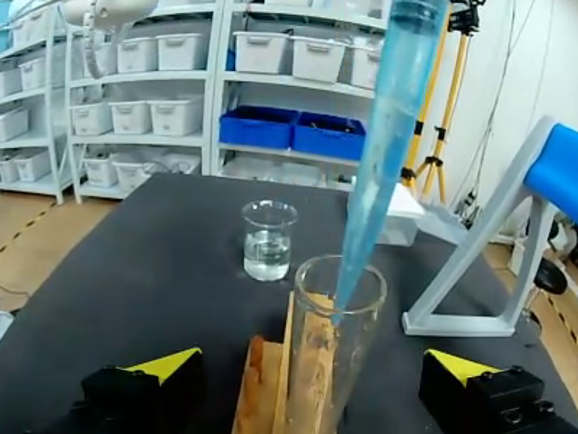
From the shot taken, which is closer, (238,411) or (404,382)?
(238,411)

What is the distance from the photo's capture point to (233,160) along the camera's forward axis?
2.140 metres

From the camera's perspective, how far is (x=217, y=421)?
20.8cm

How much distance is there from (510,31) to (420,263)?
2519mm

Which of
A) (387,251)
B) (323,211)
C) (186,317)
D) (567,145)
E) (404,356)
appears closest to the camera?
(567,145)

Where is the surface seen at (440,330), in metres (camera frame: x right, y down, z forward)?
(0.176, 0.130, 0.308)

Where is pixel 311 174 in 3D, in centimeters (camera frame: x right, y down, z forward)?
(15.5, -29.8, 214.3)

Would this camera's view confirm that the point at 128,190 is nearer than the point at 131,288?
No

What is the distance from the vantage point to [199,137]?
182.9 cm

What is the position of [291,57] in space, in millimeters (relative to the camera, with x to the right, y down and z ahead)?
(-4, -933, 1618)

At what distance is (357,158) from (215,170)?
0.871 m

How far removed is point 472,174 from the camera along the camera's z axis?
87.47 inches

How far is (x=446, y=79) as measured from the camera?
1899 mm

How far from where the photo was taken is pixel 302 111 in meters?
2.186

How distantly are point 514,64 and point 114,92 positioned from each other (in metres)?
3.270

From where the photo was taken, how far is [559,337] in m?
1.234

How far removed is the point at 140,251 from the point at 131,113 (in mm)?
1730

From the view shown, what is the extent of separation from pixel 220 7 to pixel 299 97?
93.0cm

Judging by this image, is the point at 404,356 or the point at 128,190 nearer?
the point at 404,356

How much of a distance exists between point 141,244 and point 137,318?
149mm

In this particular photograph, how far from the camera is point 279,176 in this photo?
82.29 inches

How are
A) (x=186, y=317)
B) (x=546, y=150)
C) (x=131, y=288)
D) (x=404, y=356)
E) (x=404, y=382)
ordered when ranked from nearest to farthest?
(x=546, y=150) → (x=404, y=382) → (x=404, y=356) → (x=186, y=317) → (x=131, y=288)

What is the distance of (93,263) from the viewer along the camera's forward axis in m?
0.364
